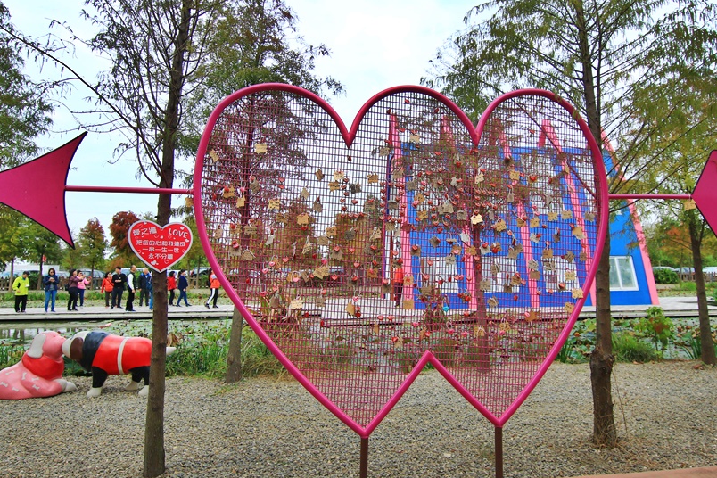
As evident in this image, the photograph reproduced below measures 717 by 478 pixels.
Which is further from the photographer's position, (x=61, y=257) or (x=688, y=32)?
(x=61, y=257)

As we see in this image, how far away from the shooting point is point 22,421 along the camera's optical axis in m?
5.24

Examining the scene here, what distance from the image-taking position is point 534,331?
127 inches

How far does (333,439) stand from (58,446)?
219 cm

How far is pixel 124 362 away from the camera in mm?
6233

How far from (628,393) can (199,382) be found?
4.93 m

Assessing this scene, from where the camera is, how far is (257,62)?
6643 millimetres

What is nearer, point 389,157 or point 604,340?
point 389,157

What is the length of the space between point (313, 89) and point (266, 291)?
14.1 ft

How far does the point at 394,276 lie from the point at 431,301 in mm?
260

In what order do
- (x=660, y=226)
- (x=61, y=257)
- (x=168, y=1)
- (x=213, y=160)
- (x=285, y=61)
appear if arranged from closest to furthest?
(x=213, y=160) < (x=168, y=1) < (x=285, y=61) < (x=660, y=226) < (x=61, y=257)

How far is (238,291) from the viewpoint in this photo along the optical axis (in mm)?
2961

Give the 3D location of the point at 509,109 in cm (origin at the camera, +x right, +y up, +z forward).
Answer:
(93, 79, 332)

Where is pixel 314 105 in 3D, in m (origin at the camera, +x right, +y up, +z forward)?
(-0.25, 0.75, 3.08)

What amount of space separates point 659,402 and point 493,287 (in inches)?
136

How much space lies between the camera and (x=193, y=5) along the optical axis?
413cm

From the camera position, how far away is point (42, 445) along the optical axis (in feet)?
14.9

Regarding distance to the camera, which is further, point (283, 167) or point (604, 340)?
point (604, 340)

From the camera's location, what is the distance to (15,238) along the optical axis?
975 inches

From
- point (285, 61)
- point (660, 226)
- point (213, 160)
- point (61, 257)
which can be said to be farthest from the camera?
point (61, 257)

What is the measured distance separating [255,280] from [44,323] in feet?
43.3

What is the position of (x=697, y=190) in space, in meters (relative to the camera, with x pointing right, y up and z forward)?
(2.13, 0.31, 3.37)

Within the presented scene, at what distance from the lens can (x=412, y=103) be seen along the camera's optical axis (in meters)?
3.13
